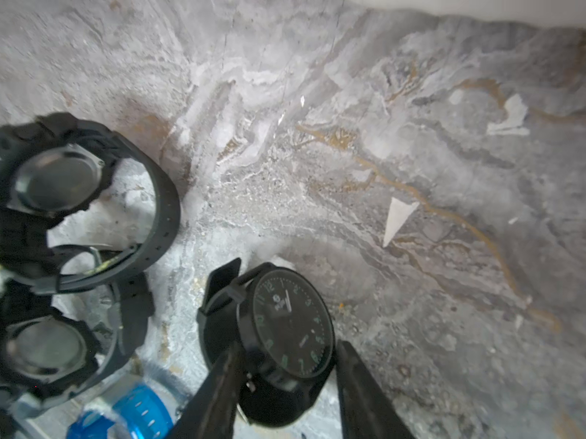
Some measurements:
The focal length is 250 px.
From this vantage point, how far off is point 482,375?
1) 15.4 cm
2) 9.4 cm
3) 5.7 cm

2

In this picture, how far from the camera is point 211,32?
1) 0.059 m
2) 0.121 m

2

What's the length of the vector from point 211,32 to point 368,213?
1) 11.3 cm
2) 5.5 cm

1

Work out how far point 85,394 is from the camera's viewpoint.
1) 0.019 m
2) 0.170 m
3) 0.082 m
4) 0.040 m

2

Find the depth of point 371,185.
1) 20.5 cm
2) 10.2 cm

2

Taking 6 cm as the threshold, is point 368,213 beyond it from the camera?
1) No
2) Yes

2

